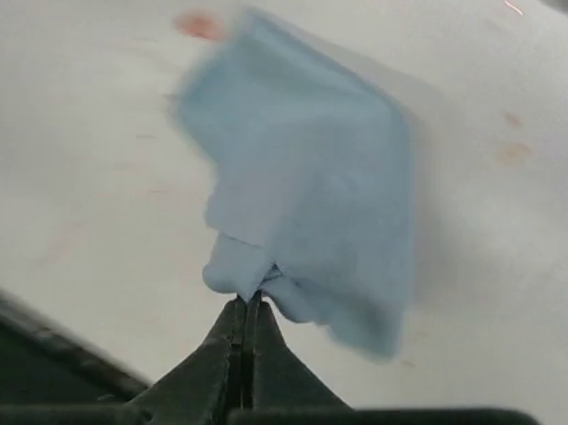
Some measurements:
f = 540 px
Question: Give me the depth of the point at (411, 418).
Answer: approximately 3.3 centimeters

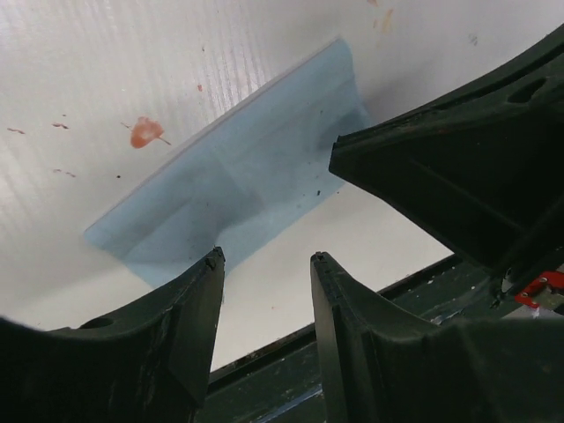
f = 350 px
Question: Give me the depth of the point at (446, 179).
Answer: approximately 12.5 centimeters

